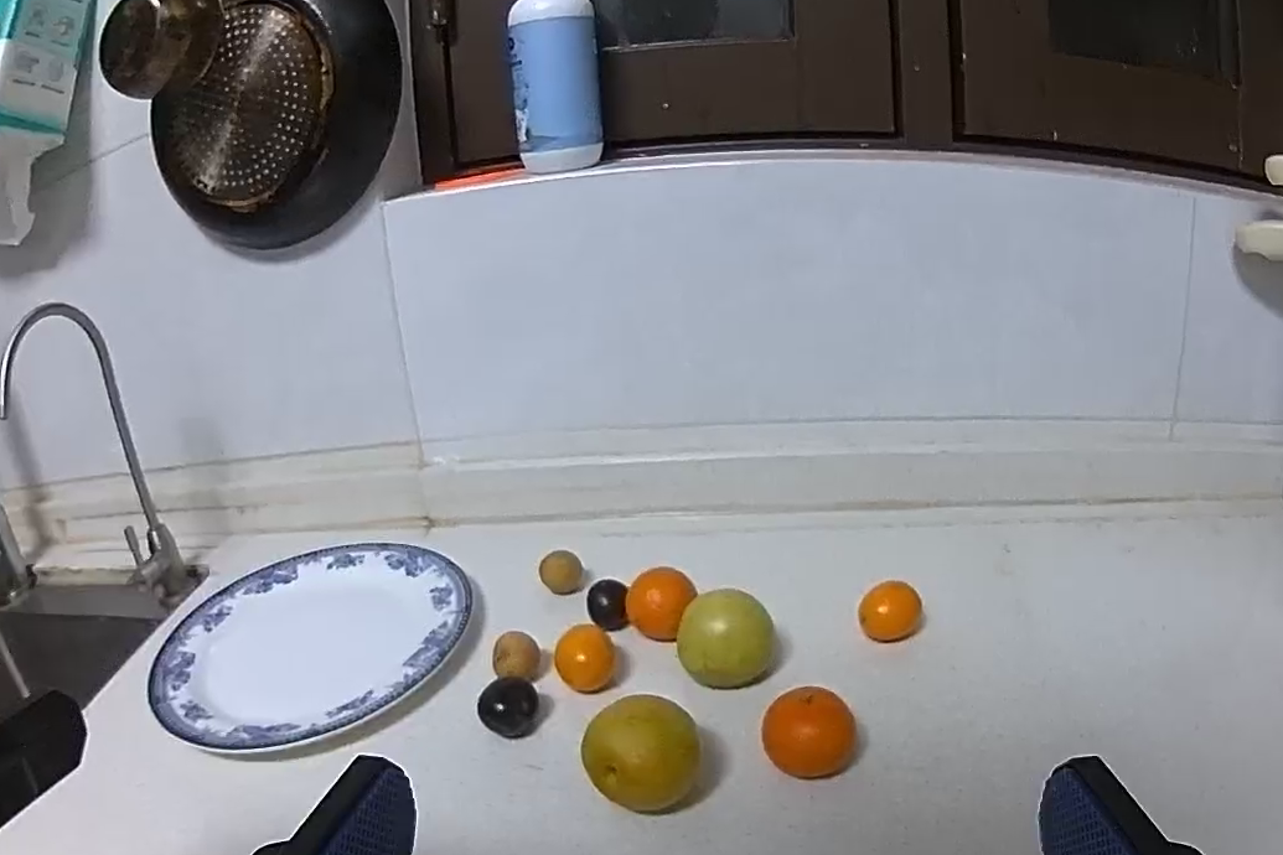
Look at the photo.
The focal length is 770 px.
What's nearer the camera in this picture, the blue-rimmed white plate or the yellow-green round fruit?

The yellow-green round fruit

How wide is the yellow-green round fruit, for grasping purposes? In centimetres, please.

4.9 centimeters

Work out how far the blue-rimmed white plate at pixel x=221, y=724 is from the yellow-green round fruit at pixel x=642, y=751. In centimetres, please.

24.5 centimeters

